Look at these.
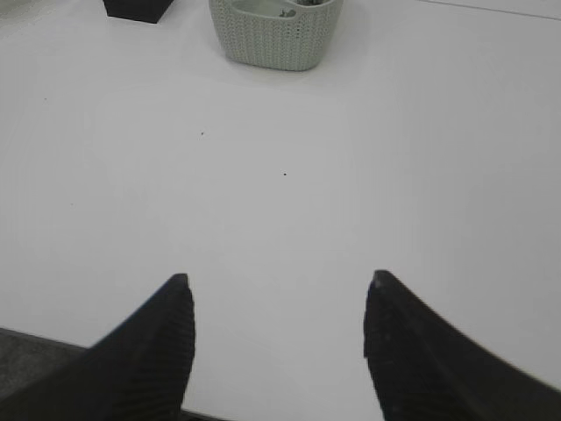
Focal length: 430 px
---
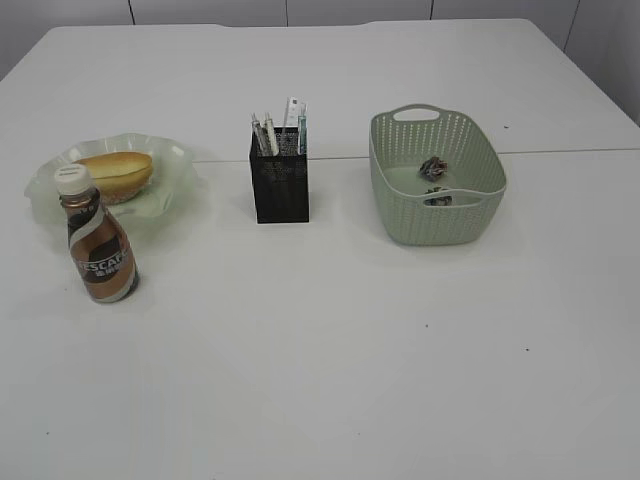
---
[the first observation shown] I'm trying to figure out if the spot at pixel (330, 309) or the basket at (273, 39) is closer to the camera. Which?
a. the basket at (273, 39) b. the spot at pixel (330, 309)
b.

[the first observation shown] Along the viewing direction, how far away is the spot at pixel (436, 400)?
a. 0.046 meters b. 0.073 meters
b.

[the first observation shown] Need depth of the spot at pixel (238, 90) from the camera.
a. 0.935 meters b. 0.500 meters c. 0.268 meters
b.

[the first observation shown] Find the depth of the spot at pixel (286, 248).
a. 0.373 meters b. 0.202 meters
a.

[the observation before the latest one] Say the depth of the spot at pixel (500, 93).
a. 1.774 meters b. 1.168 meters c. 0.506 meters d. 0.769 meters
c.

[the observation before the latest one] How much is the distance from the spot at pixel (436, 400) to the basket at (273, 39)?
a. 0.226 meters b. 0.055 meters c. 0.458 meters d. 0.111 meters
c.

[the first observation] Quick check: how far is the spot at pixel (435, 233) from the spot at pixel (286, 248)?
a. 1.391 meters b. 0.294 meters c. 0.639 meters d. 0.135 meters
d.

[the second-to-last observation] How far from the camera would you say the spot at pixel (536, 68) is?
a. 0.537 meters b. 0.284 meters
a.

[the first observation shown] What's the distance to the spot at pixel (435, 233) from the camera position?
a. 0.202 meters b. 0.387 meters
b.

